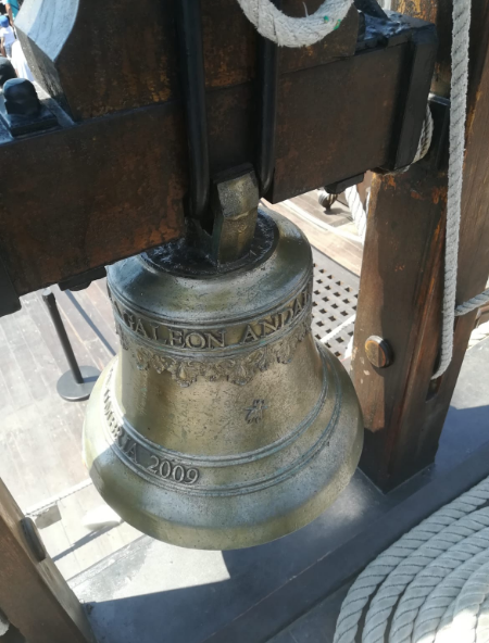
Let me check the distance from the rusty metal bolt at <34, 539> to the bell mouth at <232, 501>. 254 millimeters
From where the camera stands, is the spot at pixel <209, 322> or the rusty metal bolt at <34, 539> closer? the spot at pixel <209, 322>
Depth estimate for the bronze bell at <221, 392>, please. 870 millimeters
